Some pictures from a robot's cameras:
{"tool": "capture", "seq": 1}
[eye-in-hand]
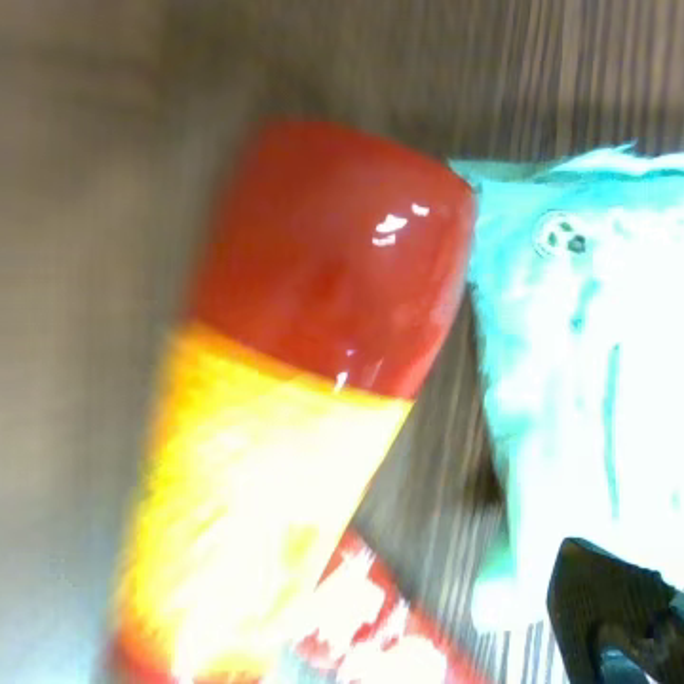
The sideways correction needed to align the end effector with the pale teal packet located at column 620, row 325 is 3.7 in right.
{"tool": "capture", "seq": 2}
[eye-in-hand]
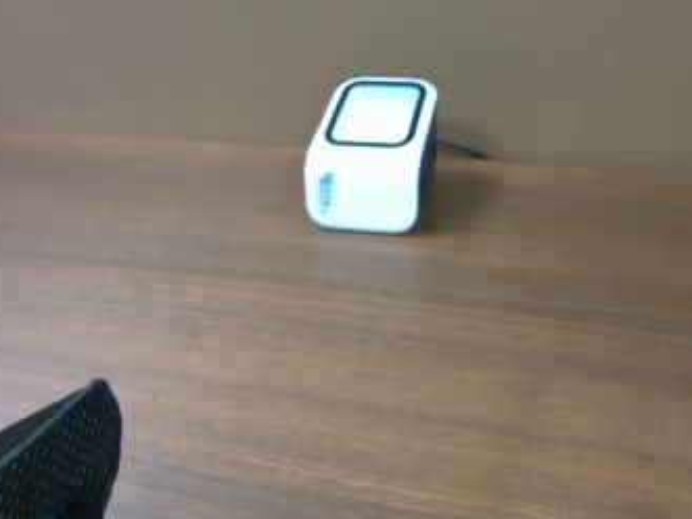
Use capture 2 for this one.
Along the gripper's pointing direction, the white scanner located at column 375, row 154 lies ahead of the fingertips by 15.8 in.
